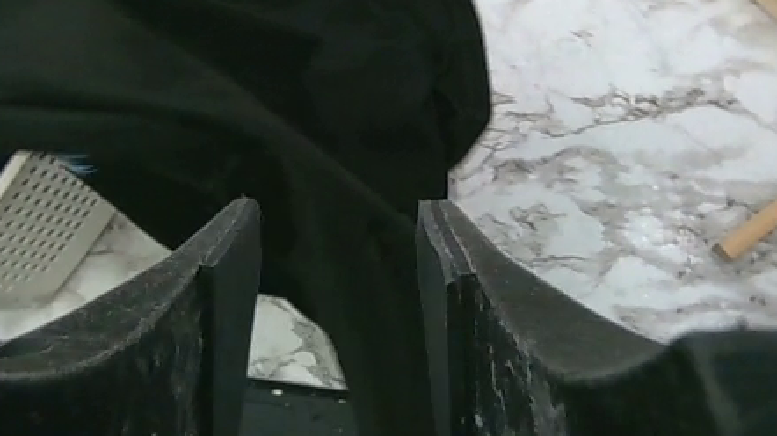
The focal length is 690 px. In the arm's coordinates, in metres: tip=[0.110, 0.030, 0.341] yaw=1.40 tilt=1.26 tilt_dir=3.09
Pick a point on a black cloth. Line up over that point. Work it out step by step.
Black cloth: pixel (310, 81)
Spot straight below the gripper: (520, 323)
Gap right in the picture ≈ -0.121 m
Gap up in the picture ≈ 0.160 m
Picture right, in the arm's axes = (cos(yaw), sin(yaw)) = (cos(1.40), sin(1.40)) = (0.170, 0.985)
Picture up, in the arm's axes = (-sin(yaw), cos(yaw)) = (-0.985, 0.170)
Move = gap right * picture right + gap up * picture up = -0.121 * (0.170, 0.985) + 0.160 * (-0.985, 0.170) = (-0.178, -0.092) m
New position = tip + move = (0.110, 0.030) + (-0.178, -0.092) = (-0.068, -0.062) m
Length of the move = sqrt((-0.178)^2 + (-0.092)^2) = 0.200 m
Lined up already (within 0.02 m)? 0.200 >= 0.02, so no
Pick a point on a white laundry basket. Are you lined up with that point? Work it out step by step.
White laundry basket: pixel (37, 222)
Spot straight below the gripper: (520, 323)
Gap right in the picture ≈ -0.321 m
Gap up in the picture ≈ 0.073 m
Picture right, in the arm's axes = (cos(yaw), sin(yaw)) = (cos(1.40), sin(1.40)) = (0.170, 0.985)
Picture up, in the arm's axes = (-sin(yaw), cos(yaw)) = (-0.985, 0.170)
Move = gap right * picture right + gap up * picture up = -0.321 * (0.170, 0.985) + 0.073 * (-0.985, 0.170) = (-0.126, -0.304) m
New position = tip + move = (0.110, 0.030) + (-0.126, -0.304) = (-0.016, -0.274) m
Length of the move = sqrt((-0.126)^2 + (-0.304)^2) = 0.329 m
Lined up (within 0.02 m)? 0.329 >= 0.02, so no
